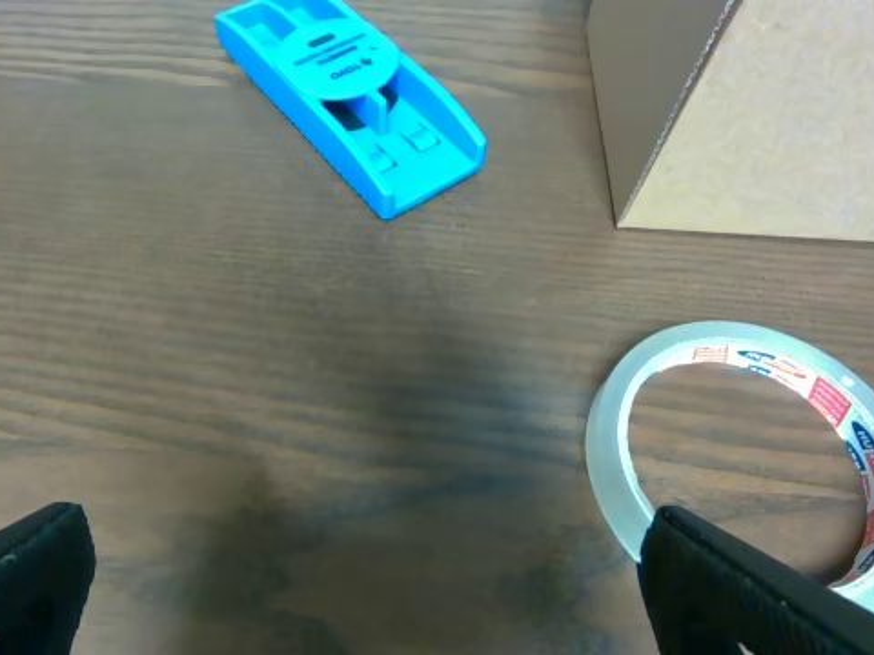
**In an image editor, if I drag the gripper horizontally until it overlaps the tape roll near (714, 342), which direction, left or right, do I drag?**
Right.

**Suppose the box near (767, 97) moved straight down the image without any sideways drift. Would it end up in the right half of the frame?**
Yes.

